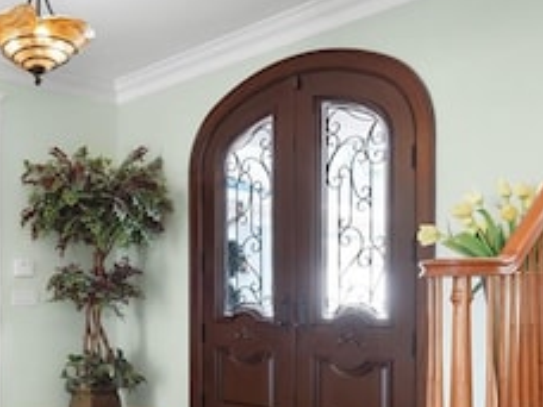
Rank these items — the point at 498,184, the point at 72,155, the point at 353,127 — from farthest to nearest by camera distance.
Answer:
the point at 72,155
the point at 353,127
the point at 498,184

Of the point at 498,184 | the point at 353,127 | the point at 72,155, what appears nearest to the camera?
the point at 498,184

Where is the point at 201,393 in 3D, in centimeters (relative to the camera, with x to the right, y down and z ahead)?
(-52, 140, 510)

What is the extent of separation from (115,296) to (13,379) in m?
1.01

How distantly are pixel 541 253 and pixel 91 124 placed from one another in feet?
13.1

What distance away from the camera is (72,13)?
4.54m

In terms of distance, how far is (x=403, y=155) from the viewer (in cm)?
425

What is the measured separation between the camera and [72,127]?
18.7ft

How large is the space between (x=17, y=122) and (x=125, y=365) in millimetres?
2035

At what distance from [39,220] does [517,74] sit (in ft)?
10.8

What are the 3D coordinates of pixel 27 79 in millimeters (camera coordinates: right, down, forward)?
(-1878, -938, 5419)

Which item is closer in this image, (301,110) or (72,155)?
(301,110)

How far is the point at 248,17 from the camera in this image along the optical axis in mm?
4835

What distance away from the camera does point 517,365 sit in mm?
2552

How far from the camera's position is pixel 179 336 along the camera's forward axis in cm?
532

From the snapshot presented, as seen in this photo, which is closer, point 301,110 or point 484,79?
point 484,79

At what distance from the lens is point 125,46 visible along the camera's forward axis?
5169mm

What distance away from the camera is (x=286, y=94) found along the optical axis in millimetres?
4830

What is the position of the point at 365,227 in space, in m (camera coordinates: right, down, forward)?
(0.53, 0.16, 4.37)

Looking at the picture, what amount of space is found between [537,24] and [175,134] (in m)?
2.64

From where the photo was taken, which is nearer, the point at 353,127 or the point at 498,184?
the point at 498,184

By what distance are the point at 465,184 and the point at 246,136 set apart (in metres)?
1.66

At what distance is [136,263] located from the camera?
18.7ft
